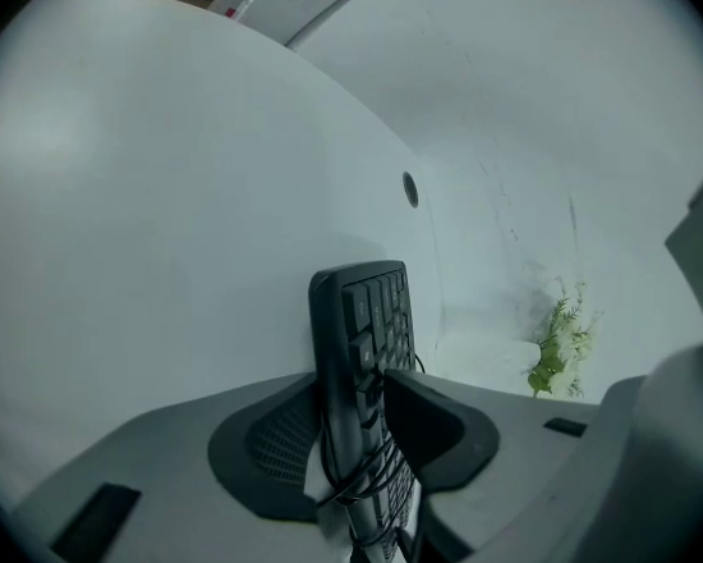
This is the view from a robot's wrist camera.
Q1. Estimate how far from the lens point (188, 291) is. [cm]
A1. 8cm

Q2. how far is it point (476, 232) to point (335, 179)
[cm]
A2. 35cm

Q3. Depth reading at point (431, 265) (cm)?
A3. 39cm

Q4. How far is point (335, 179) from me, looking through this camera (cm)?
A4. 17cm

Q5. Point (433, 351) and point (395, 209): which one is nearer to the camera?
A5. point (395, 209)

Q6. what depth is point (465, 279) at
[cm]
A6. 41cm

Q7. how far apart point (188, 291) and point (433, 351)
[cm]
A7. 42cm

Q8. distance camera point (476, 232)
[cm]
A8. 38cm

